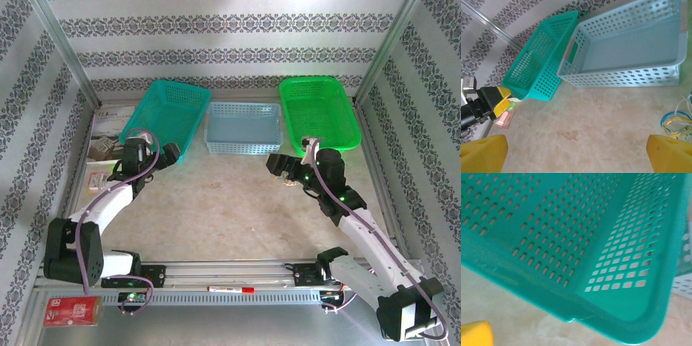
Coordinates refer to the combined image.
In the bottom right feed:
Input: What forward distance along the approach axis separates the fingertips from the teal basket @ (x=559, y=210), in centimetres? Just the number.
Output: 17.9
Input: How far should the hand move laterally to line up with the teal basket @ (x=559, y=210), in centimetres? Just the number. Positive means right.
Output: -4.2
